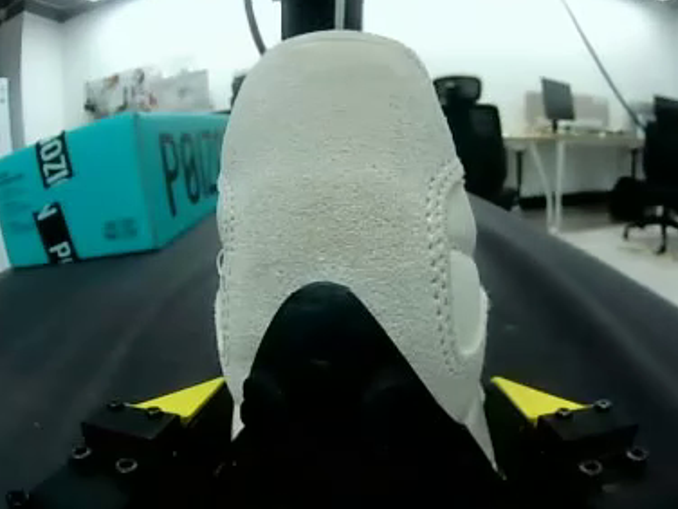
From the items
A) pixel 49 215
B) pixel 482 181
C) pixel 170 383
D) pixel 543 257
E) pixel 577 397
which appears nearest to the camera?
pixel 577 397

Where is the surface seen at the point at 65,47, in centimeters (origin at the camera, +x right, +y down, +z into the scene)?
(-280.3, -203.4, 267.7)

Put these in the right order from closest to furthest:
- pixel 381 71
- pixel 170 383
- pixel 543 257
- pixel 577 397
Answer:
pixel 381 71, pixel 577 397, pixel 170 383, pixel 543 257

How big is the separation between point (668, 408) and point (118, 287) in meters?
0.379

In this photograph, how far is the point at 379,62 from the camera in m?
0.091

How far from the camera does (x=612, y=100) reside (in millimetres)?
2939

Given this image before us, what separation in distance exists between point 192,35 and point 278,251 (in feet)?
11.399

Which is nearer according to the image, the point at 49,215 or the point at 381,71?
the point at 381,71

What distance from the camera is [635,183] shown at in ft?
8.056

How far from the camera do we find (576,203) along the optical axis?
3.212 metres

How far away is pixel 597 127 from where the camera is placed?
9.815ft

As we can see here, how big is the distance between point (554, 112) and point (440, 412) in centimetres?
326.8

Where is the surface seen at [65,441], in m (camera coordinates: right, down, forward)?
(-0.120, 0.081, 0.119)

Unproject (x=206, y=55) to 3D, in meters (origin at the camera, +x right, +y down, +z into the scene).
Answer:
(-1.150, -1.674, 2.778)

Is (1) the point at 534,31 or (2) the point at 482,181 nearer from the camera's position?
(2) the point at 482,181

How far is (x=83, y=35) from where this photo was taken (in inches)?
104.57

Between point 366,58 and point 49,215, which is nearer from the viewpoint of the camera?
point 366,58

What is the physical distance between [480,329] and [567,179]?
389.4 centimetres

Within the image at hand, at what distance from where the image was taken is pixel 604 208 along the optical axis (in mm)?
3045

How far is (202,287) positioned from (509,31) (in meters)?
3.595

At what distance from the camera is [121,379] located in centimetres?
16.5

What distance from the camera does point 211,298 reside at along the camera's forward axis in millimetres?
257
